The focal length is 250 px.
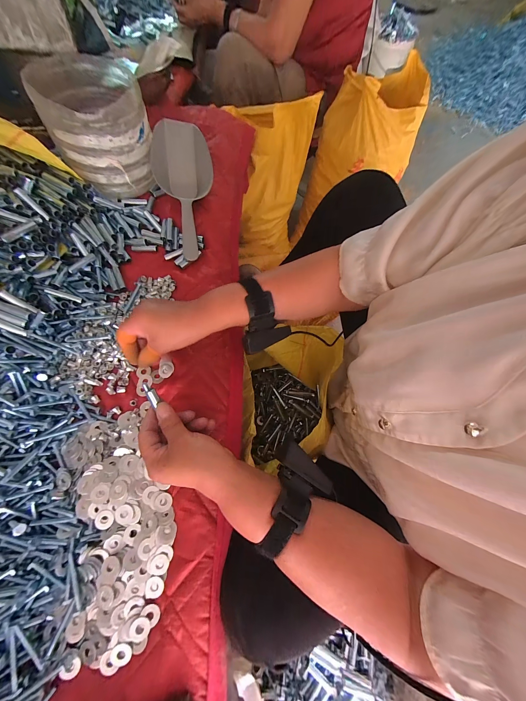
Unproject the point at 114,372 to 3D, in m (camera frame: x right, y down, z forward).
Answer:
(-0.226, 0.034, 0.374)

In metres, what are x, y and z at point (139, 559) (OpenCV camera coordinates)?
(-0.147, 0.251, 0.295)

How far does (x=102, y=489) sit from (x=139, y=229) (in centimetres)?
42.8

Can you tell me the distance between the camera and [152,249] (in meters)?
0.45

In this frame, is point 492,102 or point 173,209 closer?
point 173,209

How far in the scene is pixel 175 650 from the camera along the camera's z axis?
26.7 cm

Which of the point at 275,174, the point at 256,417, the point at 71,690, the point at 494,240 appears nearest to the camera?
the point at 494,240

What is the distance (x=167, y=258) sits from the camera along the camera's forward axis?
0.45m

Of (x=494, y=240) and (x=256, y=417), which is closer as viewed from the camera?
(x=494, y=240)

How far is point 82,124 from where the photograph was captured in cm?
35.1

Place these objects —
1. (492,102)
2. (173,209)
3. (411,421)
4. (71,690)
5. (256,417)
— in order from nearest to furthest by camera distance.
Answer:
(411,421) → (71,690) → (173,209) → (256,417) → (492,102)

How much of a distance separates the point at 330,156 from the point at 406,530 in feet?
2.94

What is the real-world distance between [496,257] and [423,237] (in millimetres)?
66

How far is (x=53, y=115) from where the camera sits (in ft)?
1.13

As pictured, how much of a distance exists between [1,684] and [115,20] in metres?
1.25

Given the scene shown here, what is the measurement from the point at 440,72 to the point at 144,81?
2263 millimetres

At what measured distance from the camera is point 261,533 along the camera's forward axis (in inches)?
9.41

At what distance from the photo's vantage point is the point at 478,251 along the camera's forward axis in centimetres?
18.0

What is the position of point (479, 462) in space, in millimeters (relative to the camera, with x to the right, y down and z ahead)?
(152, 78, 173)

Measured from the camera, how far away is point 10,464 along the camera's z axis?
31.0 centimetres

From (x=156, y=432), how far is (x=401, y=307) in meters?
0.30

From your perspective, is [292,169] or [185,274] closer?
[185,274]

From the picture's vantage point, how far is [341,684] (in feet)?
1.28
